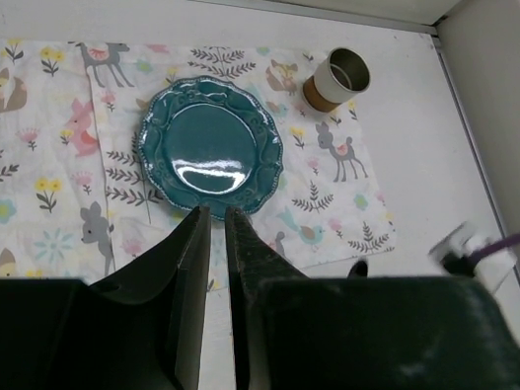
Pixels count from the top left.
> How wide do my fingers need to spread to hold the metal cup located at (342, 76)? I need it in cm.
About 6.8 cm.
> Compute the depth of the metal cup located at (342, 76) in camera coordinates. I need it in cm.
About 60.9 cm.
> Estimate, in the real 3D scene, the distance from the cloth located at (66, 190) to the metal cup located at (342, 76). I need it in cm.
About 43.7 cm.
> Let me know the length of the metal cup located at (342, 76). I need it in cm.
About 10.2 cm.
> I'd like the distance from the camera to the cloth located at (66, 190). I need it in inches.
About 17.5 in.
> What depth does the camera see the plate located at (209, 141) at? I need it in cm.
About 53.0 cm.
